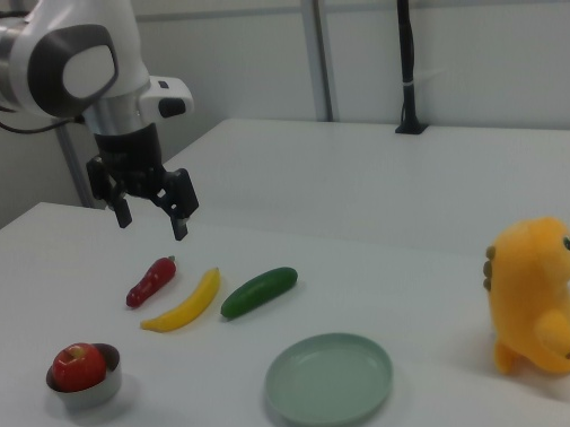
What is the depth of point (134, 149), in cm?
83.6
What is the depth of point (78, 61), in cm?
69.4
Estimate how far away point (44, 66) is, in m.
0.675
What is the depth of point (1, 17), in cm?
72.1
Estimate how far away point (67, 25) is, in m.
0.696
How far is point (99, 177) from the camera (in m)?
0.917
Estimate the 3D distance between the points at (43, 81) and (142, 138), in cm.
16.9
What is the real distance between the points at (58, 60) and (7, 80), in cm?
5.8
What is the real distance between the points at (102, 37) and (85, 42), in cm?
2.6
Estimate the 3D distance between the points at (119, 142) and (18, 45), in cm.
17.3
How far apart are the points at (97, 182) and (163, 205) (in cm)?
10.4
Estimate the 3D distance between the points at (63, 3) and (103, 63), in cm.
6.8
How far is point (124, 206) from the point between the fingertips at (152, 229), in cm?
5.1
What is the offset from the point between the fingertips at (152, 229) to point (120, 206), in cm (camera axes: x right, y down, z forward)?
-4.3, -3.2, -0.8
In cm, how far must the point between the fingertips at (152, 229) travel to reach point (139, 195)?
6.4
